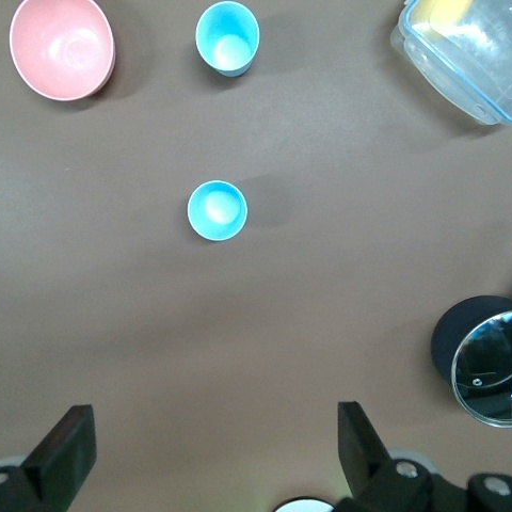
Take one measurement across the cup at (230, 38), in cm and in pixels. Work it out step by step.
Real size ≈ 8.1 cm
Endpoints: (195, 38), (258, 38)
Apparent size = 258 − 195 = 63 px
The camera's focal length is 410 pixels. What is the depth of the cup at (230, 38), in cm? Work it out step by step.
Depth = focal length × real size ÷ apparent size = 410 × 8.1 ÷ 63 = 52.7 cm
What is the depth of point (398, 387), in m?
0.658
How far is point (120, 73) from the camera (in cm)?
57.8
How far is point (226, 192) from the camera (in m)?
0.596
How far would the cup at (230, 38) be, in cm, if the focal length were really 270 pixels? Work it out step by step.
Depth = focal length × real size ÷ apparent size = 270 × 8.1 ÷ 63 = 34.7 cm
